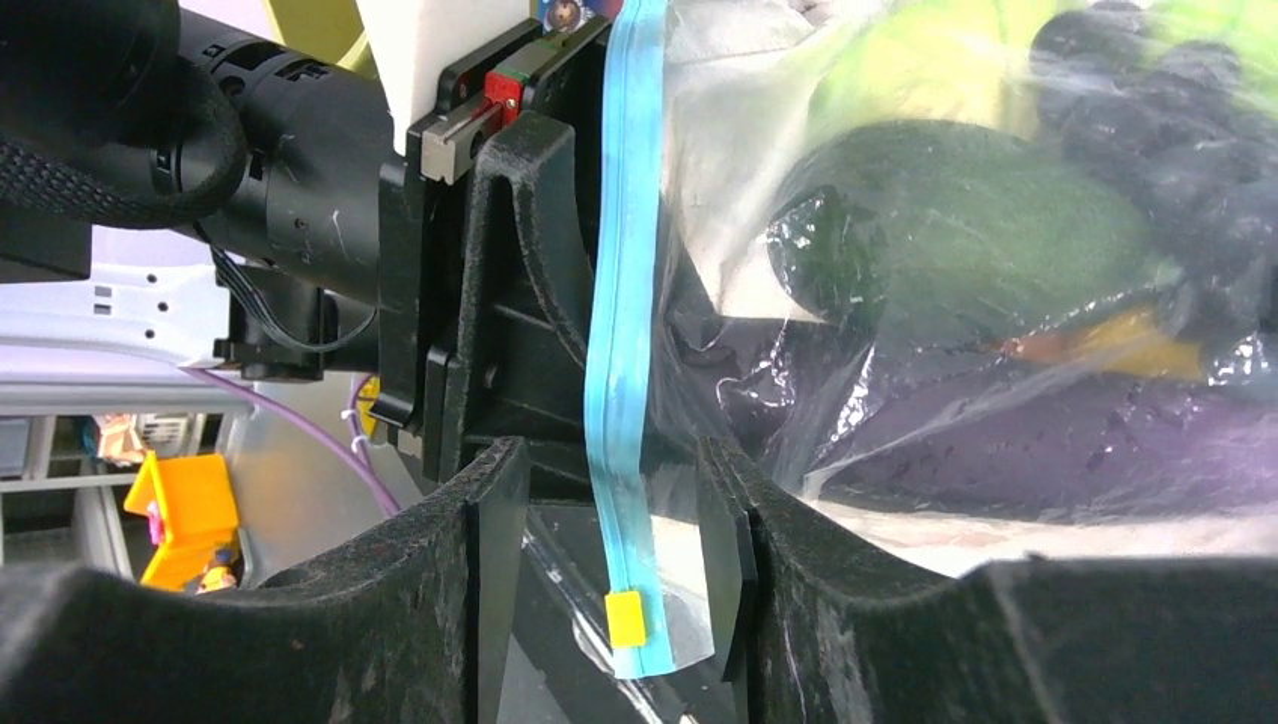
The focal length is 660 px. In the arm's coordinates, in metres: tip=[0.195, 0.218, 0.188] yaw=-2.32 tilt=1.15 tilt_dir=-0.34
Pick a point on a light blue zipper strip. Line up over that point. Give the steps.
Light blue zipper strip: at (618, 353)
Going straight down, the gripper lands at: (613, 446)
Error right in the image ≈ 0.008 m
Error up in the image ≈ 0.020 m
Image right, in the arm's axes = (cos(yaw), sin(yaw)) = (cos(-2.32), sin(-2.32)) = (-0.681, -0.732)
Image up, in the arm's axes = (-sin(yaw), cos(yaw)) = (0.732, -0.681)
Move = error right × image right + error up × image up = 0.008 × (-0.681, -0.732) + 0.020 × (0.732, -0.681) = (0.009, -0.019) m
Target = tip + move = (0.195, 0.218) + (0.009, -0.019) = (0.204, 0.199) m
Length of the move = √(0.009² + (-0.019)²) = 0.021 m
Lined up before the move (within 0.02 m)? 0.021 ≥ 0.02, so no
